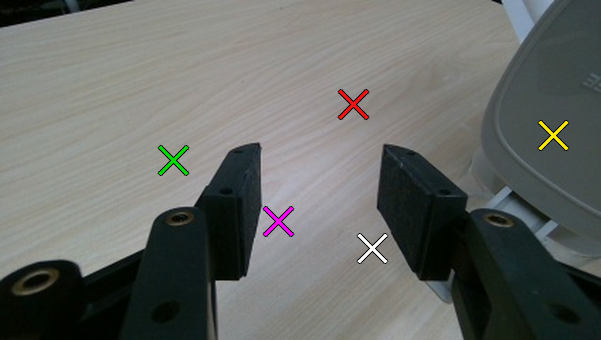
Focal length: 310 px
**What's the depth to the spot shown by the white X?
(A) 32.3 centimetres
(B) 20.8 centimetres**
B

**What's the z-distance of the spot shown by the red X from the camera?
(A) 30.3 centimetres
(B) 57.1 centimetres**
A

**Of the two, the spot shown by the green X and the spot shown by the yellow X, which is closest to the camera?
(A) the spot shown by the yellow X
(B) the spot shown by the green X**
A

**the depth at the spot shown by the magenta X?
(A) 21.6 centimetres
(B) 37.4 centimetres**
A

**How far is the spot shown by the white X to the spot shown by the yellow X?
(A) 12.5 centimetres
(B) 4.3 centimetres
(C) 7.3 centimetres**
A

